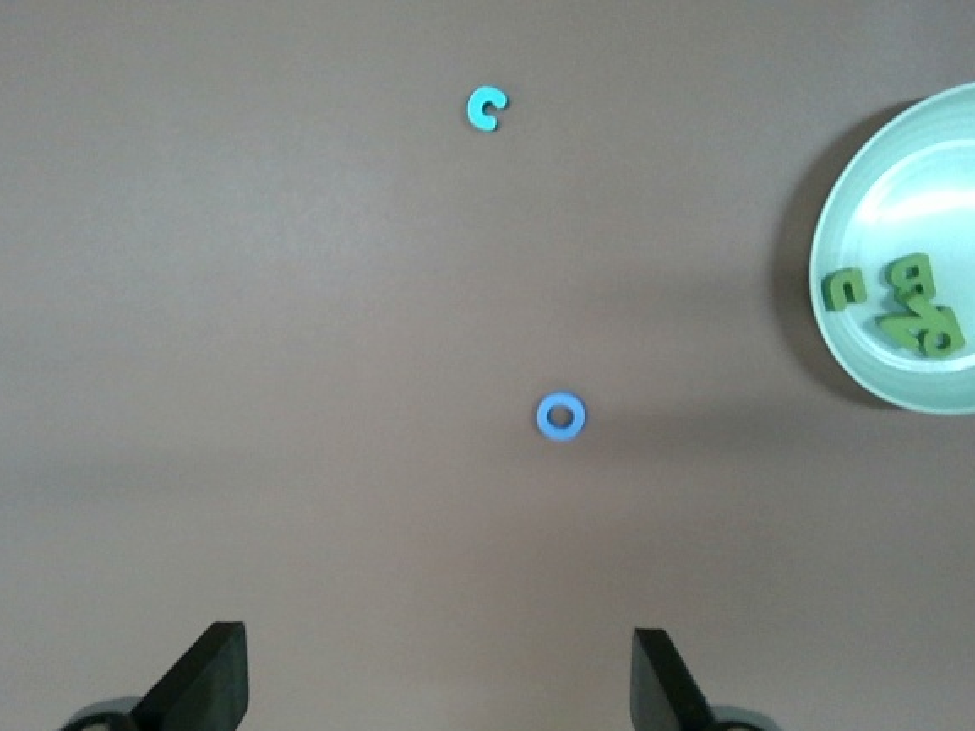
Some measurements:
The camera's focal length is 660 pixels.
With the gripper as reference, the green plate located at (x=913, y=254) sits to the right.
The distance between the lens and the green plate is 41.6 cm.
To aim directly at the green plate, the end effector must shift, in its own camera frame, up.
